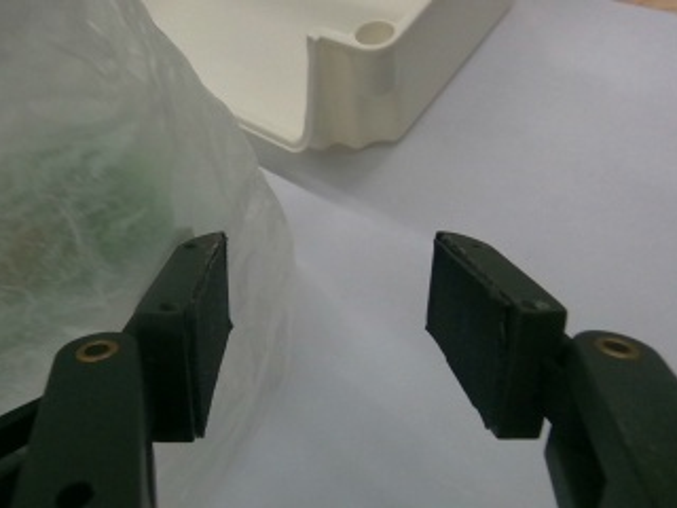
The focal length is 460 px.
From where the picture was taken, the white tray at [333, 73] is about 200 mm away.
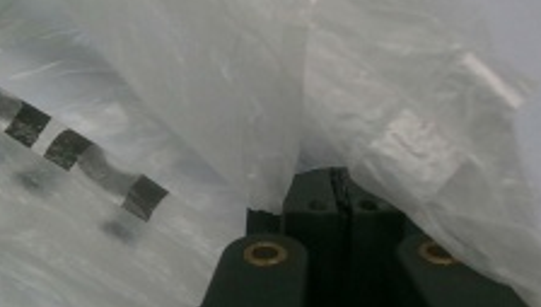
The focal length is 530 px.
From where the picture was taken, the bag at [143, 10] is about 115 mm away.
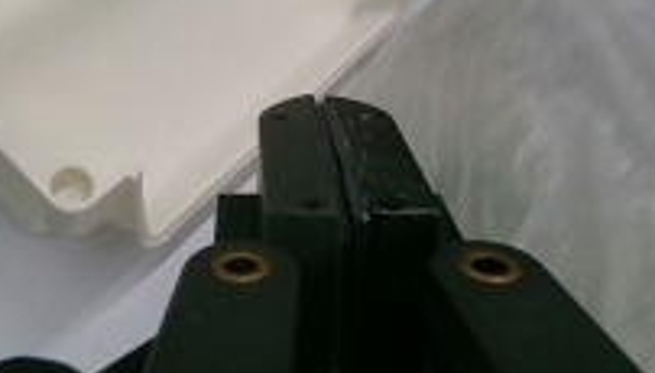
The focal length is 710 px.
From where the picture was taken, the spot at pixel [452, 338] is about 70 mm away.
